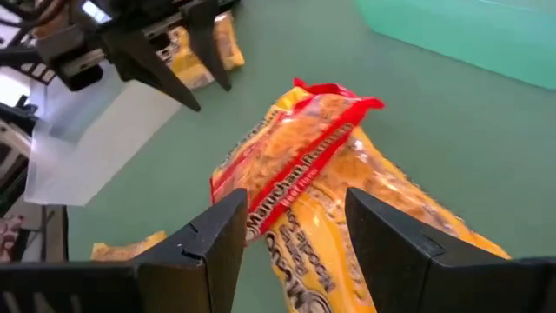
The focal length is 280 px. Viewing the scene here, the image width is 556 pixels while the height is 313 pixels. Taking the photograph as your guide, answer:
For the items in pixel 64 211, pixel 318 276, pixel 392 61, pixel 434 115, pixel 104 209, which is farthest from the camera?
pixel 64 211

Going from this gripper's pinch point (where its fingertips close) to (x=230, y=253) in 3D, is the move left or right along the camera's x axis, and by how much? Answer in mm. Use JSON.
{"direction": "left", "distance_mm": 23}

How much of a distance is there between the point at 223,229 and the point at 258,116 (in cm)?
23.8

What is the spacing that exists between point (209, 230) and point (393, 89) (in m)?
0.21

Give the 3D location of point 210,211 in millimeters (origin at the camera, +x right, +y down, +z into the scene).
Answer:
(-19, 16, 82)

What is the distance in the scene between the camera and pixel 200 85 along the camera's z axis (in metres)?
0.37

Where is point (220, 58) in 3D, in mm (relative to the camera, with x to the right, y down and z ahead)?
(-52, -90, 261)

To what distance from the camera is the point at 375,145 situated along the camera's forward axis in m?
0.22

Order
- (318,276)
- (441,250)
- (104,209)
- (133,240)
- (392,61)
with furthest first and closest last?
(104,209) → (133,240) → (392,61) → (318,276) → (441,250)

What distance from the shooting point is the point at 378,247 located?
0.08 meters

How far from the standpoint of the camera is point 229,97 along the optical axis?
0.34 m

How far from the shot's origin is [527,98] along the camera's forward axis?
180 mm

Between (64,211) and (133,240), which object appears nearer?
(133,240)

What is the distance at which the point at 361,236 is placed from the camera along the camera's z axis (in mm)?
93

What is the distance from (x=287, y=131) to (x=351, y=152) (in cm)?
4.4

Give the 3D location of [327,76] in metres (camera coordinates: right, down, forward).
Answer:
(0.048, -0.077, 0.273)

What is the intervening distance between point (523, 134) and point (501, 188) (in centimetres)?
3.7

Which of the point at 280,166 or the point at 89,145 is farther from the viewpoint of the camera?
the point at 89,145

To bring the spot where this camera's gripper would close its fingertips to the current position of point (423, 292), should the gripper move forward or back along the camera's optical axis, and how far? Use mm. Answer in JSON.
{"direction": "back", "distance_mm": 46}

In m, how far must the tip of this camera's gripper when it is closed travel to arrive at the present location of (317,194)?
0.08

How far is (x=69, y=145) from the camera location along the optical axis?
48.6 cm

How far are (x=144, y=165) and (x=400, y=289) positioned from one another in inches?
14.60

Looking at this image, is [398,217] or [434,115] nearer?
[398,217]

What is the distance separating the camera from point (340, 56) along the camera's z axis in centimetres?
27.5

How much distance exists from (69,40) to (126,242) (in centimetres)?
22.8

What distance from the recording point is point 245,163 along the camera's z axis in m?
0.21

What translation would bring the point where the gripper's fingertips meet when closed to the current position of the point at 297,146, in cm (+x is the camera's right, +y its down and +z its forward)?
(0.3, -2.5, 7.5)
